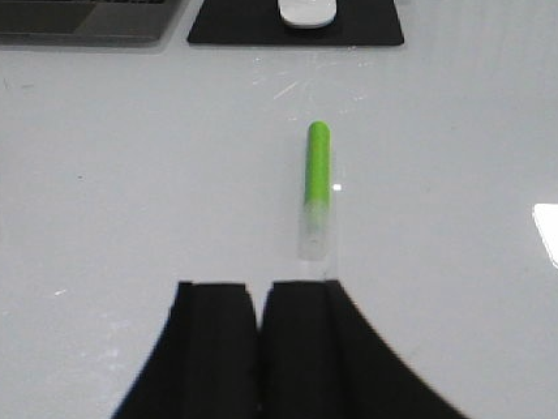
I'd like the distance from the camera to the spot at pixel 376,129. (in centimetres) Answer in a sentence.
Along the camera's viewing axis, the spot at pixel 376,129 is 47.4 centimetres out.

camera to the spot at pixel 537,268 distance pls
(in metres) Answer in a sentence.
The estimated depth of the spot at pixel 537,268 from the camera is 0.358 metres.

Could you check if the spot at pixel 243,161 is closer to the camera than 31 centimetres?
nope

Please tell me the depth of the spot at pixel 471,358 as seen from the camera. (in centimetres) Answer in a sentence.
In camera coordinates, the spot at pixel 471,358 has a depth of 31.0 centimetres.

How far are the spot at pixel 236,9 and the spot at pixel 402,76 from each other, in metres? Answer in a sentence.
distance from the spot at pixel 236,9 to the spot at pixel 402,76 is roughly 0.220 metres

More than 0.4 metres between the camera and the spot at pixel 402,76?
yep

